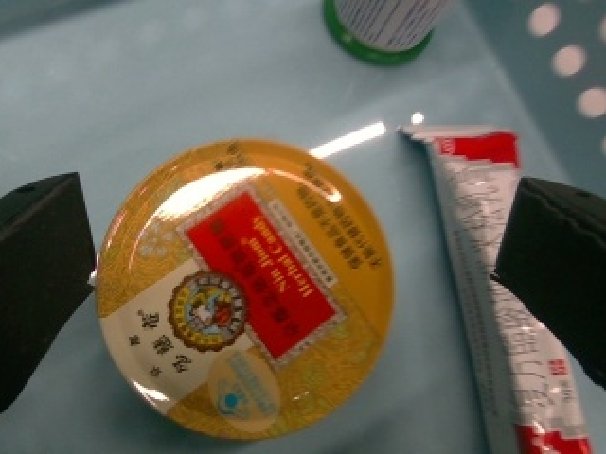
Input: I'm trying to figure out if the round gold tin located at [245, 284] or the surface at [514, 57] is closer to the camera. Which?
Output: The round gold tin located at [245, 284]
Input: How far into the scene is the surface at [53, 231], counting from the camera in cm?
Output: About 6.9 cm
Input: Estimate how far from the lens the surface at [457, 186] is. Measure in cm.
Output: About 12.1 cm
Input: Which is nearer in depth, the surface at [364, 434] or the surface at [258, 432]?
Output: The surface at [258, 432]
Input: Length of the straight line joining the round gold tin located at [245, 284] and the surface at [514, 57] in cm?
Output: About 12.2 cm
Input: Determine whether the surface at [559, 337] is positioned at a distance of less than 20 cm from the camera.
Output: Yes
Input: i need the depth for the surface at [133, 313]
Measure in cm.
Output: About 8.9 cm
